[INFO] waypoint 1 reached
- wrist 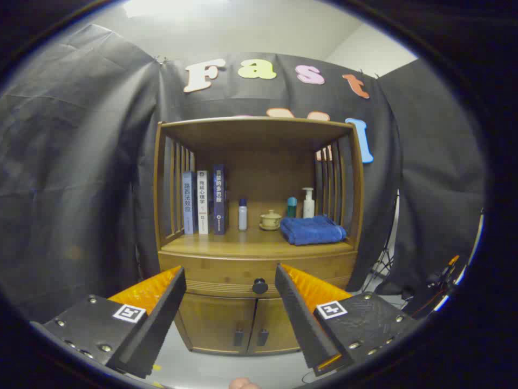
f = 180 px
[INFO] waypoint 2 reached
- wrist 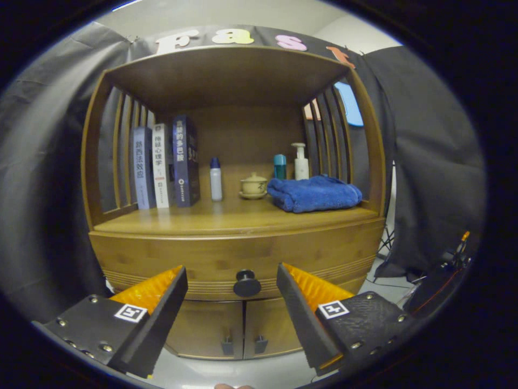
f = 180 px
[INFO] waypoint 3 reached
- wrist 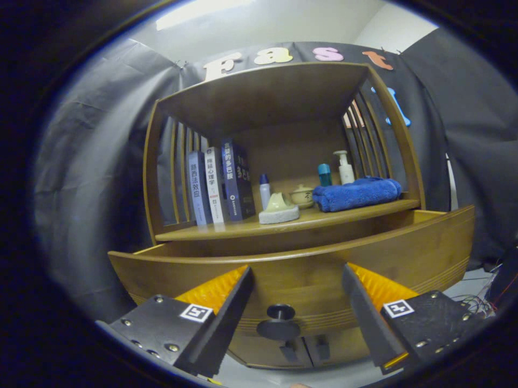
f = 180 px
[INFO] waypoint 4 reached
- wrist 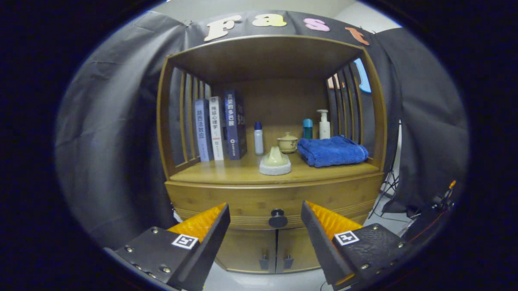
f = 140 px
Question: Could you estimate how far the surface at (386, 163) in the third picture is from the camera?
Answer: 32.5 cm

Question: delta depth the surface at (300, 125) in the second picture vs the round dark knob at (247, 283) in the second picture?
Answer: 39.7 cm

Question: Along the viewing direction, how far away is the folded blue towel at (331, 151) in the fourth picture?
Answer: 31.8 cm

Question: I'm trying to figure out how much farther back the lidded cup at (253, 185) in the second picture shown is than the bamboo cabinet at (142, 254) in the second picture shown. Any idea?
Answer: 28.3 cm

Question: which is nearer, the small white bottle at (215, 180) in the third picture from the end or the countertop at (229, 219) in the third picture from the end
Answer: The countertop

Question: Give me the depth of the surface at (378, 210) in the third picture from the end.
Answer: 28.8 cm

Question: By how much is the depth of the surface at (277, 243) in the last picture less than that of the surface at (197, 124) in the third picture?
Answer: 25.2 cm

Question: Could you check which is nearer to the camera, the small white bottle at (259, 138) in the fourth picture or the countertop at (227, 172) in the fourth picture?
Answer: The countertop

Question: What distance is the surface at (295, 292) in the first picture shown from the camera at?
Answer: 9.6 cm

